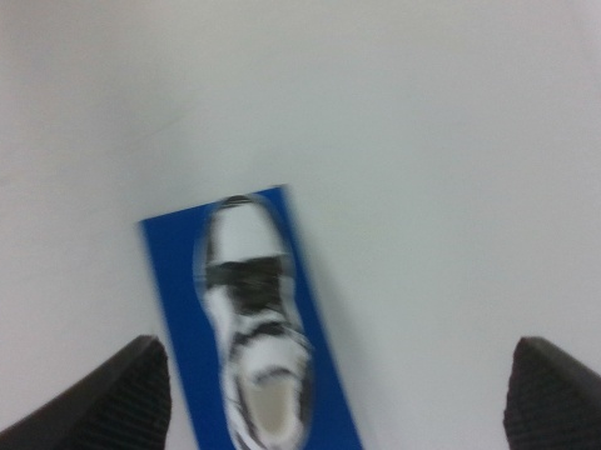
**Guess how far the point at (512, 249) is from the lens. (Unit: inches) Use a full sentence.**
The distance from the camera to the point at (512, 249) is 16.5 inches.

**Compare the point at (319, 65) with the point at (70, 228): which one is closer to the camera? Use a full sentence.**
Between the point at (319, 65) and the point at (70, 228), the lens is nearest to the point at (70, 228).

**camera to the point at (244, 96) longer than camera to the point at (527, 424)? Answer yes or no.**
yes

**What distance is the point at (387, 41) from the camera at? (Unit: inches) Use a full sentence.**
The distance from the camera to the point at (387, 41) comes out to 17.1 inches.

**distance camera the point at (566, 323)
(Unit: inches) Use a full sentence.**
The photo places the point at (566, 323) at a depth of 16.3 inches.

